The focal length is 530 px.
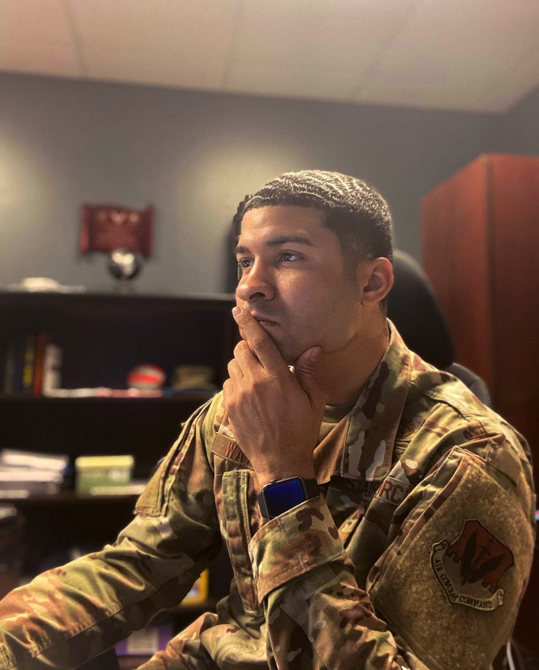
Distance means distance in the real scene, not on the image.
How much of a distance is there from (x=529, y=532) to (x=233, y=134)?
3.02ft

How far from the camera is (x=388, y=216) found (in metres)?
0.57

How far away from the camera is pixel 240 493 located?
0.67m

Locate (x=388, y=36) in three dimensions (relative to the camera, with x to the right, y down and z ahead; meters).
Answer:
(0.28, -0.72, 1.28)

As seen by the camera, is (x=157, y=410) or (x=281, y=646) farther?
(x=157, y=410)

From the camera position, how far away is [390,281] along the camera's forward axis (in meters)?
0.57

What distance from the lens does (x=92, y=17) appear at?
972 mm

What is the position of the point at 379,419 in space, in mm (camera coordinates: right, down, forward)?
(125, 96, 608)

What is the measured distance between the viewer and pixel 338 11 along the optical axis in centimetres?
122

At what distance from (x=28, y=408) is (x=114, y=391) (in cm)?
44

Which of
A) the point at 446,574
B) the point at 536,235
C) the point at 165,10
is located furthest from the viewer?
the point at 536,235

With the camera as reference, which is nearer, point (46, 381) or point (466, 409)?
point (466, 409)

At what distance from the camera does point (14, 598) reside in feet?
2.06

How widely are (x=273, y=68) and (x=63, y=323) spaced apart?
0.94 meters

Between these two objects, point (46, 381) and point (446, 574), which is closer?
point (446, 574)

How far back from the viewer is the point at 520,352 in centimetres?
90

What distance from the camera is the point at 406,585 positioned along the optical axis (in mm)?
524

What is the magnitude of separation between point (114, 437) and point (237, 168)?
1.15m

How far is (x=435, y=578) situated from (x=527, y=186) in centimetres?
96

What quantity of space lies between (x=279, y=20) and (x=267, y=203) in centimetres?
74

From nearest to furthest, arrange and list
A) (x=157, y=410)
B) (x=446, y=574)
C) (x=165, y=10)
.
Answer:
1. (x=446, y=574)
2. (x=165, y=10)
3. (x=157, y=410)

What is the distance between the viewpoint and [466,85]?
1.18 m

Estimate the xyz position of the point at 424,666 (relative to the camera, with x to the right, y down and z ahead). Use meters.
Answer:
(0.15, 0.31, 0.50)
